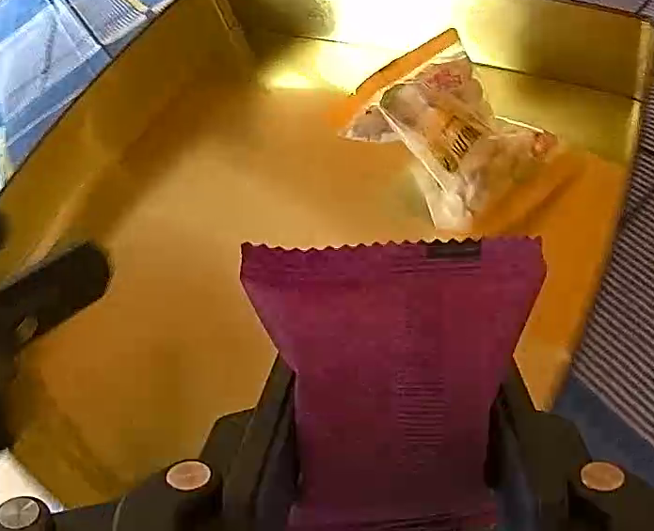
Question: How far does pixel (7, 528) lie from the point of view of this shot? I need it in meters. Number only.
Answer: 0.068

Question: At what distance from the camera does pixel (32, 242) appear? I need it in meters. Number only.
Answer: 0.299

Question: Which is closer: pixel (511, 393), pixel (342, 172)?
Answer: pixel (511, 393)

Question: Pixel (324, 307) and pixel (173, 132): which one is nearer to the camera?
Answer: pixel (324, 307)

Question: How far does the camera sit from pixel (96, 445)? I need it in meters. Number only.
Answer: 0.240

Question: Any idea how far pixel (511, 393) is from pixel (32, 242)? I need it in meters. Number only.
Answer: 0.285

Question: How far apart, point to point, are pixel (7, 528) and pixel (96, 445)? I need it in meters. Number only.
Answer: 0.187

